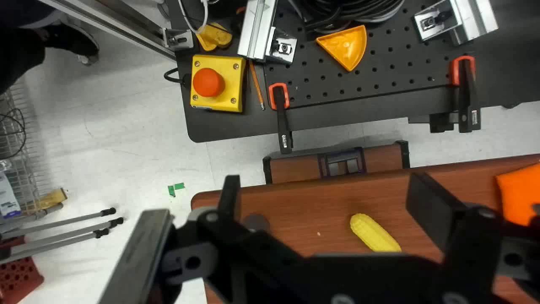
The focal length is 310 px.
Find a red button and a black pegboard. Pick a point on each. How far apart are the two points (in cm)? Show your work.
Red button: pixel (208, 82), depth ≈ 43.0 cm
Black pegboard: pixel (379, 84), depth ≈ 46.7 cm
Difference across the image ≈ 25.1 cm
Depth difference = 46.7 - 43.0 = 3.7 cm
Total distance = sqrt(difference across the image^2 + depth difference^2) = sqrt(25.1^2 + 3.7^2) = 25.4 cm
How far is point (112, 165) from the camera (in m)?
1.303
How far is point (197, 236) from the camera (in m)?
0.113
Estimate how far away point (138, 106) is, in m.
1.262
